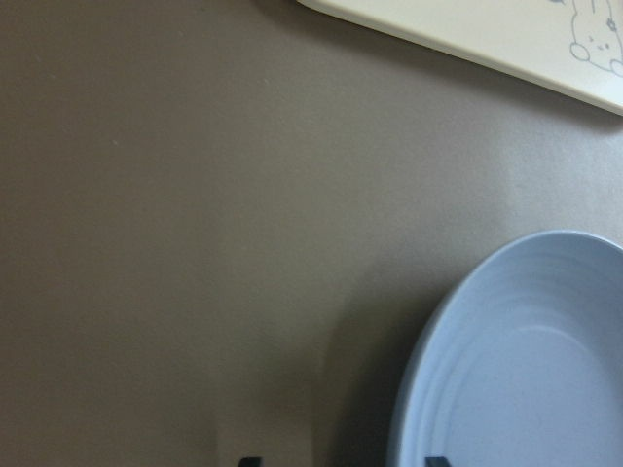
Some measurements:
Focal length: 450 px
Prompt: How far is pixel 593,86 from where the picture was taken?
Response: Somewhere near 29.0 cm.

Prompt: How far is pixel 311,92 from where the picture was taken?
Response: Somewhere near 20.3 cm.

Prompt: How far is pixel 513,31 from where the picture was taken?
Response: Somewhere near 26.6 cm.

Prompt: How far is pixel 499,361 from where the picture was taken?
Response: Somewhere near 21.6 cm.

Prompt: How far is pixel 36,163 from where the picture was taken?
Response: Somewhere near 15.2 cm.

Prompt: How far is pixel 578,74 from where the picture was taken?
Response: Somewhere near 28.5 cm.

